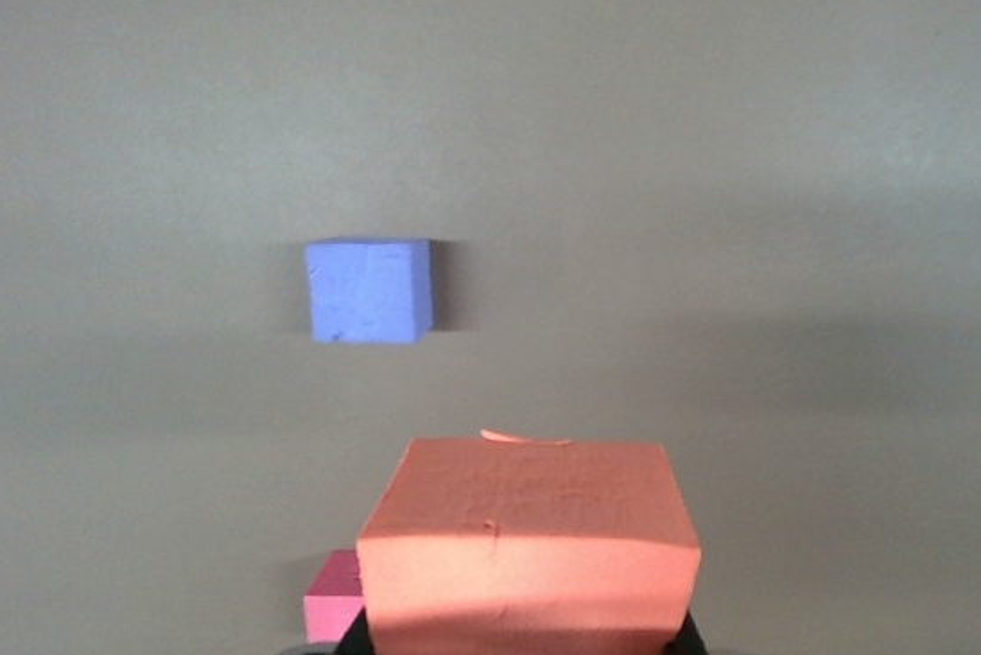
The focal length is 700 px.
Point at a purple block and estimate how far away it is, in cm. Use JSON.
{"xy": [368, 291], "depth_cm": 40.8}
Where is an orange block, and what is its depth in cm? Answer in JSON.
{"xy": [524, 546], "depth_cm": 12.3}
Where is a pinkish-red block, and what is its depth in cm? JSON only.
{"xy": [330, 603], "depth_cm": 46.0}
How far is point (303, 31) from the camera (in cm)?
42.4
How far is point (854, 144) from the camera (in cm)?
44.4
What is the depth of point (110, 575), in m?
0.52
